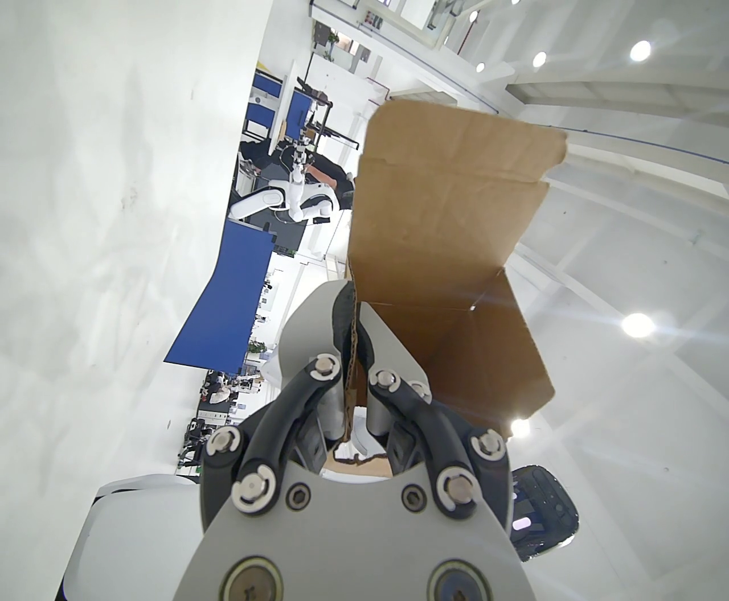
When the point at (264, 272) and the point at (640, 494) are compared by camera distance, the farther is the point at (640, 494).
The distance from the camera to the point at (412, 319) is 0.7ft.
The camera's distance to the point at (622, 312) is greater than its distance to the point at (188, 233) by 11.8ft.
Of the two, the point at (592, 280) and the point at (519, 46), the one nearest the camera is the point at (592, 280).
